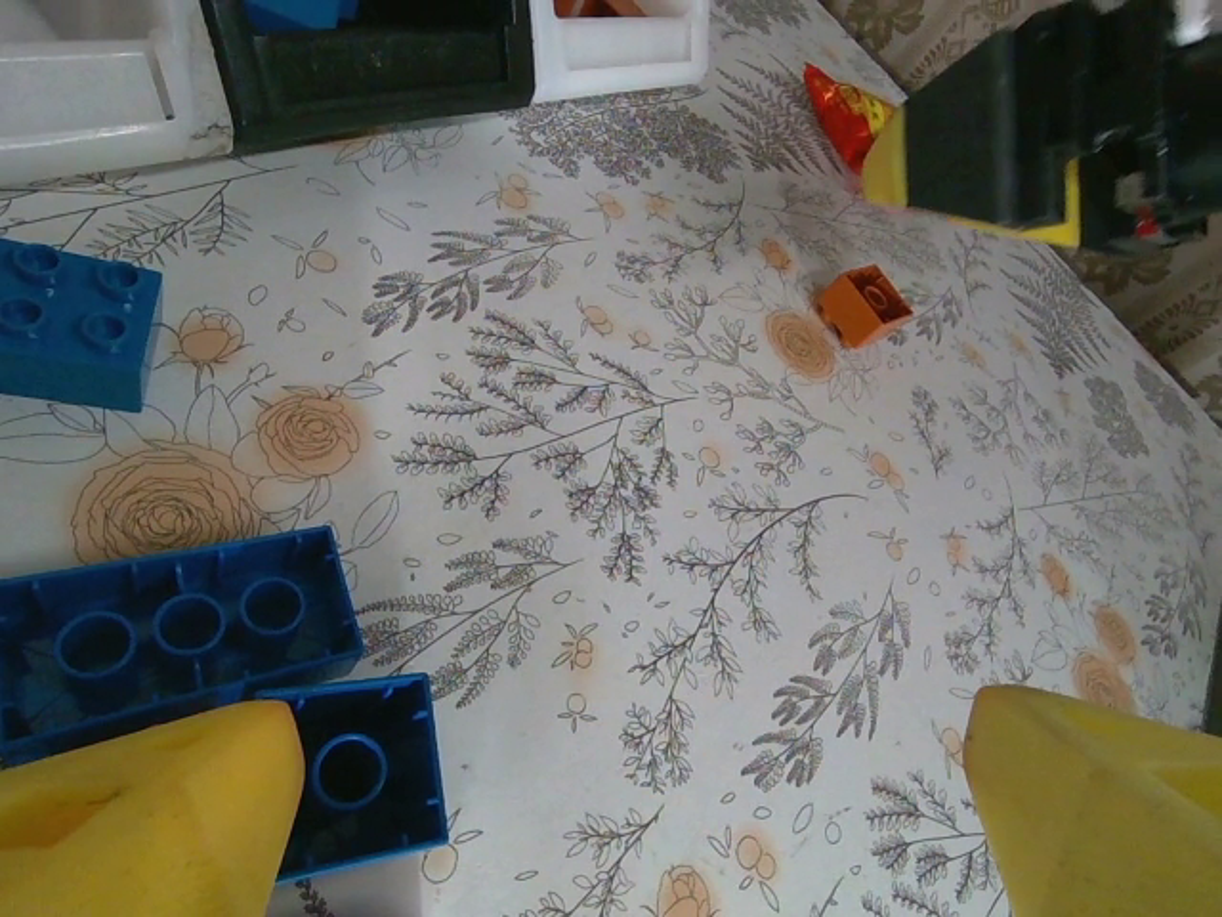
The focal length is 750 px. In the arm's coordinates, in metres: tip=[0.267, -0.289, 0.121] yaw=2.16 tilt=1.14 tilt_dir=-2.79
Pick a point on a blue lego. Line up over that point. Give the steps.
Blue lego: at (79, 316)
Going straight down, the gripper lands at: (421, 850)
Gap right in the image ≈ -0.104 m
Gap up in the image ≈ 0.102 m
Image right, in the arm's axes = (cos(yaw), sin(yaw)) = (cos(2.16), sin(2.16)) = (-0.556, 0.831)
Image up, in the arm's axes = (-sin(yaw), cos(yaw)) = (-0.831, -0.556)
Move = gap right × image right + gap up × image up = -0.104 × (-0.556, 0.831) + 0.102 × (-0.831, -0.556) = (-0.027, -0.143) m
Target = tip + move = (0.267, -0.289) + (-0.027, -0.143) = (0.240, -0.432) m
Length of the move = √((-0.027)² + (-0.143)²) = 0.146 m
Lined up before the move (within 0.02 m)? 0.146 ≥ 0.02, so no
